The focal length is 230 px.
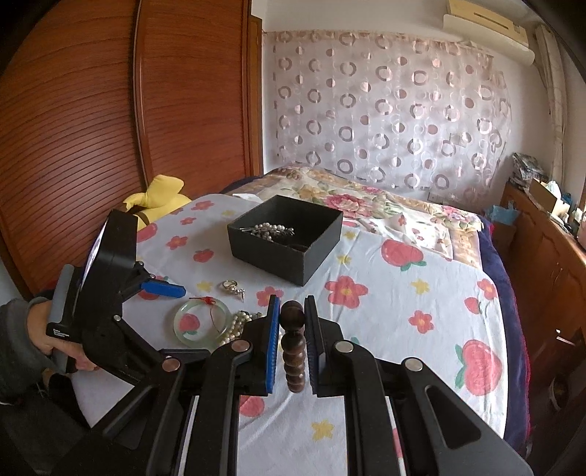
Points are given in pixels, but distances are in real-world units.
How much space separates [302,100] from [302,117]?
0.590 ft

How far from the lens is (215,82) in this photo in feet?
2.971

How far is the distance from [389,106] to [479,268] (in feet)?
5.025

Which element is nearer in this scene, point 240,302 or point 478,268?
point 240,302

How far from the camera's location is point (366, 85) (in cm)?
150.9

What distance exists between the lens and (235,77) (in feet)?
3.276

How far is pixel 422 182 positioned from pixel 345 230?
1803 millimetres

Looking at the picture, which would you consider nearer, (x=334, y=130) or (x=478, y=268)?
(x=478, y=268)

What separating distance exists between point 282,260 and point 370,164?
1.941 metres

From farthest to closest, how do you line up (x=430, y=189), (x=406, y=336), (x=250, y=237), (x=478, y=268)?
1. (x=430, y=189)
2. (x=478, y=268)
3. (x=250, y=237)
4. (x=406, y=336)

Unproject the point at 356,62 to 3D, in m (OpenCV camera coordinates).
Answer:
(0.559, -1.609, 1.414)

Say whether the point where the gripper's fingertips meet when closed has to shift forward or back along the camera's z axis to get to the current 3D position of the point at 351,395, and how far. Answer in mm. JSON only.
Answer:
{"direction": "back", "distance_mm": 73}

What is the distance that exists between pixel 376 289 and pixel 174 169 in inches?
39.35

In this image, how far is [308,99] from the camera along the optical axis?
71.20 inches

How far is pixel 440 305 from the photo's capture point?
25.3 cm

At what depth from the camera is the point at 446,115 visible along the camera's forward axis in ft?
4.294

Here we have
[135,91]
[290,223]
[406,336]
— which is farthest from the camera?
[135,91]

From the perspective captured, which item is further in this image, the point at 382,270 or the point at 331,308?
the point at 382,270

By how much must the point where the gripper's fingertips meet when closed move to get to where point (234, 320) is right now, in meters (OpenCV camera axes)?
(-0.066, 0.048, 0.113)

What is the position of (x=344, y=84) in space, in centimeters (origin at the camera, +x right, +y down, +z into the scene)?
(46.5, -144.4, 158.2)

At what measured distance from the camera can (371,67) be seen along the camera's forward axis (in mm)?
1386

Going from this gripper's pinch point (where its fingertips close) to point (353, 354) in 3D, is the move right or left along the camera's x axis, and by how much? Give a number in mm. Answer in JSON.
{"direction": "right", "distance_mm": 21}

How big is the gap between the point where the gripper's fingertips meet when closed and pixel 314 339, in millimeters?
45

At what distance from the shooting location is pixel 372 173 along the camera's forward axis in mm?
1931

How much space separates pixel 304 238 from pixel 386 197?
103.9 cm

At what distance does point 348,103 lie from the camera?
167.5cm

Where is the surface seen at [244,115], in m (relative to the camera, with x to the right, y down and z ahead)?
(-0.289, -0.795, 1.185)
